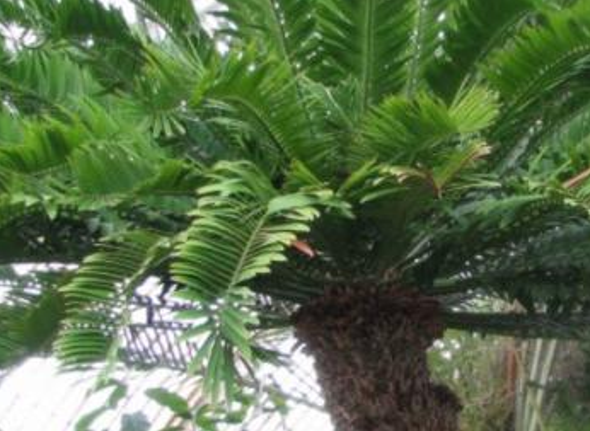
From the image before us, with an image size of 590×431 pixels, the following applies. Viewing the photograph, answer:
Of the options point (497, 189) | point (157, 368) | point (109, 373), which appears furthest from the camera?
point (157, 368)

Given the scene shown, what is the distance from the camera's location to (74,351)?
3.49 metres

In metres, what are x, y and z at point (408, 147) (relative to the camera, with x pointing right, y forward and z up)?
(0.30, 3.77, 0.18)

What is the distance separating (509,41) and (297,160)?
0.95 m

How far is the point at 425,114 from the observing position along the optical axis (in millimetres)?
3629

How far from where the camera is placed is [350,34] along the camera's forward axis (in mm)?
4307

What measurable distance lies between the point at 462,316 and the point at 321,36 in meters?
1.11

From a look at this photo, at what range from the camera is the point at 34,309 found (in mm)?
4038

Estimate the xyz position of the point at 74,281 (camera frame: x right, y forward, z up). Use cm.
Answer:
(-55, 363, -17)

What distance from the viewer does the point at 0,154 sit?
379cm

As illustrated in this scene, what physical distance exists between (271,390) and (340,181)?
2.16m

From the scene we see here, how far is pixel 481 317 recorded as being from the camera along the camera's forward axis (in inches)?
189

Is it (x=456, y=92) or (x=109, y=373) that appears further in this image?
(x=456, y=92)

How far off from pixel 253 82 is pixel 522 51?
797mm

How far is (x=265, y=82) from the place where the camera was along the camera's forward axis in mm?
3803

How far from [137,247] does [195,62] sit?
2.52 feet

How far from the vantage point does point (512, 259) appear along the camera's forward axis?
4.46m

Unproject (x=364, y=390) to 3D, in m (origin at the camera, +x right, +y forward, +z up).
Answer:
(0.22, 4.46, -0.55)

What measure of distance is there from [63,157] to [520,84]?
1.30 meters

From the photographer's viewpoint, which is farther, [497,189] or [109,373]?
[497,189]

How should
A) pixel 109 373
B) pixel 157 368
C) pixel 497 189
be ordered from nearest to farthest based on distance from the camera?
1. pixel 109 373
2. pixel 497 189
3. pixel 157 368

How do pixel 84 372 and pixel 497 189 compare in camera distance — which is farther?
pixel 497 189

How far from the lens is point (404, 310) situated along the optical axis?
4.53m
